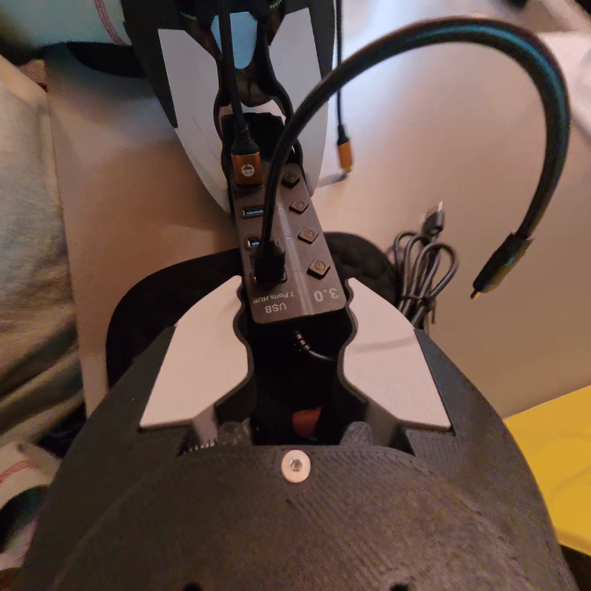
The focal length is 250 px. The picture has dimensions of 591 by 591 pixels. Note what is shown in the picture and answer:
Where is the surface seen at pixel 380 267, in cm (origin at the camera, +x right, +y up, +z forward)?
(5.8, 1.9, 16.9)

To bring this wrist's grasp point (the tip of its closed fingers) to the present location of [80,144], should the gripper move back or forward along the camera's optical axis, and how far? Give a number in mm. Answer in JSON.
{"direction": "forward", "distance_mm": 37}

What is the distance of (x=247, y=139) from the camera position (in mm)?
126

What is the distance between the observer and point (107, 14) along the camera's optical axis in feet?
0.586

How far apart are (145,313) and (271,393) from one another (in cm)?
8.1

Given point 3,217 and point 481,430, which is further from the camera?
point 3,217

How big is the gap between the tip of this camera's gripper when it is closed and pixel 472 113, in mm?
304

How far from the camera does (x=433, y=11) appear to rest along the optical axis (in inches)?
13.07

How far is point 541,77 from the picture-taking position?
0.053m

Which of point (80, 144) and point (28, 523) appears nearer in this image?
point (28, 523)

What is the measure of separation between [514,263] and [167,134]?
0.786ft

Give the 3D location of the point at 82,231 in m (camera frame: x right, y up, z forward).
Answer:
(-0.137, 0.041, 0.160)

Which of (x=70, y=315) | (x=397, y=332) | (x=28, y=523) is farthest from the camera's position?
(x=70, y=315)

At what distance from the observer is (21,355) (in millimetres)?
160

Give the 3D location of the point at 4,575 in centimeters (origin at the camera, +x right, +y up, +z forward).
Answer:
(-13.4, -12.9, 11.4)

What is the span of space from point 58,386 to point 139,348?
0.384 feet

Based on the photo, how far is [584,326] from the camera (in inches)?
8.14

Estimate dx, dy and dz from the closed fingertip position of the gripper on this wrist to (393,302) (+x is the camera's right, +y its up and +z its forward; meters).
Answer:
(0.065, -0.013, 0.018)

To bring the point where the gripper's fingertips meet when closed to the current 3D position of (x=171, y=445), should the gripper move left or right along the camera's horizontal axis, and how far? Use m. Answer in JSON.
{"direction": "left", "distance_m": 0.028}

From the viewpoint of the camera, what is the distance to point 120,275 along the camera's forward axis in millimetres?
156

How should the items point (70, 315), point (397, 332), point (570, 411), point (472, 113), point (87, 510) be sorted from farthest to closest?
point (472, 113)
point (70, 315)
point (570, 411)
point (397, 332)
point (87, 510)

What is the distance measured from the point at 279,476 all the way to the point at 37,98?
285 mm

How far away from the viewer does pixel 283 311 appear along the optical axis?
0.111 m

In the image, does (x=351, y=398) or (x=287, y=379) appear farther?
(x=287, y=379)

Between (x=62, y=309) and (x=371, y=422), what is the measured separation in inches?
8.21

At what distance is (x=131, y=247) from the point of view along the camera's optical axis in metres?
0.163
